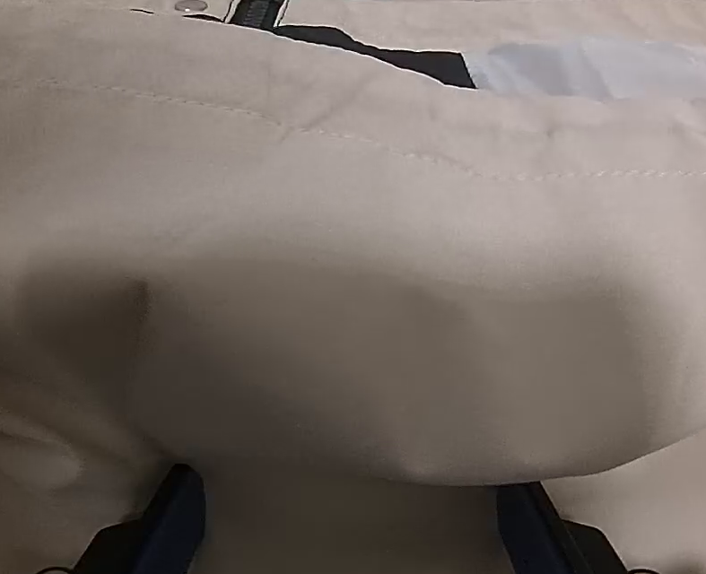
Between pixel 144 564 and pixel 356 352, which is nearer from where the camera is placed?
pixel 144 564

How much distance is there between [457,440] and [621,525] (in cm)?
4.8

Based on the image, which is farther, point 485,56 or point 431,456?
point 485,56

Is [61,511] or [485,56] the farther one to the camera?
[485,56]

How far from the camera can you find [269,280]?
10.1 centimetres

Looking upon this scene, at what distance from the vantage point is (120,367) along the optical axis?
105 mm

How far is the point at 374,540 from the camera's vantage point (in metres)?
0.111

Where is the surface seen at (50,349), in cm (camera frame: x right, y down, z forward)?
(-6.2, 1.2, 10.2)

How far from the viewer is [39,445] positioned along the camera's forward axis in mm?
108

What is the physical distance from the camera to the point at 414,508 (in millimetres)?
113

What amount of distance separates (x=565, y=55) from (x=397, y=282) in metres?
0.111

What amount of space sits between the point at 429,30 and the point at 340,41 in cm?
3.0

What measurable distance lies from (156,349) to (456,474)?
0.063 metres

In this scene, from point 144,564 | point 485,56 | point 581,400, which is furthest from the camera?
point 485,56

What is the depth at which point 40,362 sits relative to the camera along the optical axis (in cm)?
10.3

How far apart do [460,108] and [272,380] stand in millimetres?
79

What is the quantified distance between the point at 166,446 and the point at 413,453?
5.3 centimetres

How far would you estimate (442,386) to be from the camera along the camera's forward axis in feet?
0.328

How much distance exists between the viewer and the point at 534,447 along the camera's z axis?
0.323 ft

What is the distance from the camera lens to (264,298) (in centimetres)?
10.1

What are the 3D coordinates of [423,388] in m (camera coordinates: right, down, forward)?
(0.013, 0.019, 0.100)

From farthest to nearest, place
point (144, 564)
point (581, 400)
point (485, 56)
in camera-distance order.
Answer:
point (485, 56)
point (581, 400)
point (144, 564)

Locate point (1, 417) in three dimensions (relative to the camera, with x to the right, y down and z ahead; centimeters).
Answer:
(-8.1, 2.8, 10.7)
